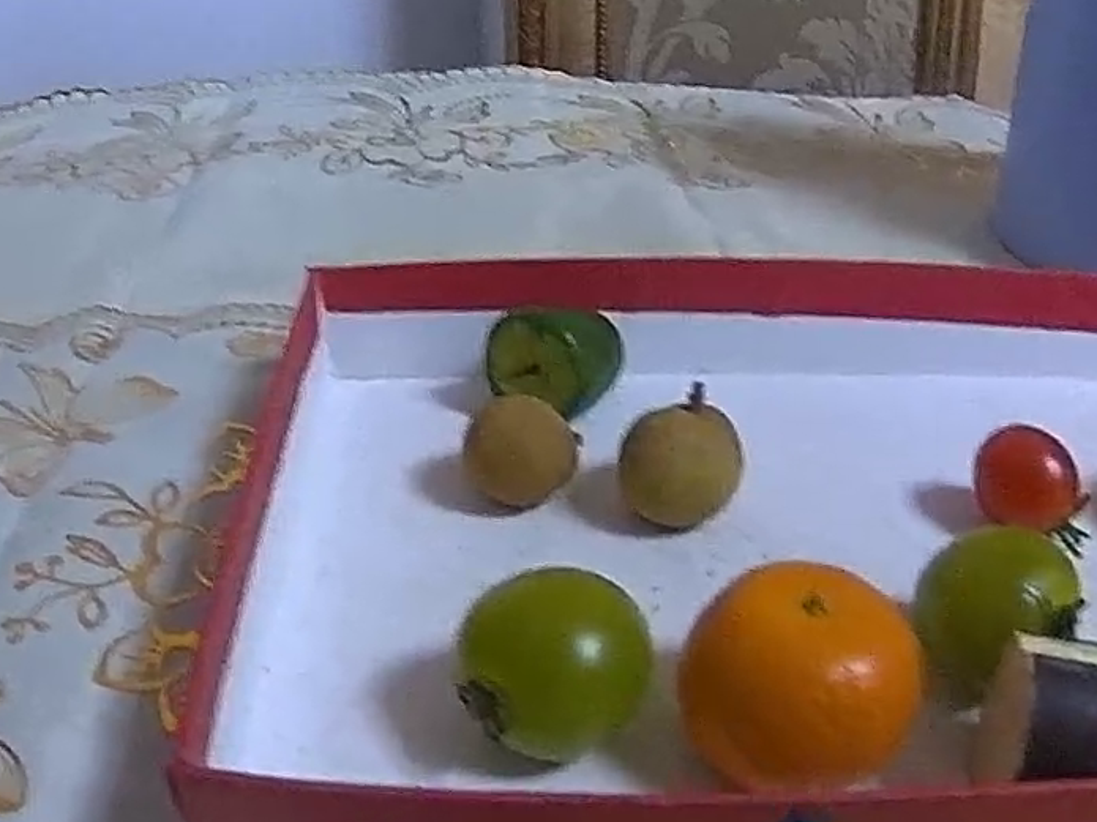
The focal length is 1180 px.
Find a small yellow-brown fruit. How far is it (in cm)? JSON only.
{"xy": [524, 448], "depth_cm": 25.4}
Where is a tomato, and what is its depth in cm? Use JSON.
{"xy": [559, 639], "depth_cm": 19.0}
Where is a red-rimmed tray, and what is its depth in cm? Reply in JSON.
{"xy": [322, 647], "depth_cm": 23.0}
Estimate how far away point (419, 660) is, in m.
0.226
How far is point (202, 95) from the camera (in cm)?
57.3
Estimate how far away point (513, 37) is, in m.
0.744
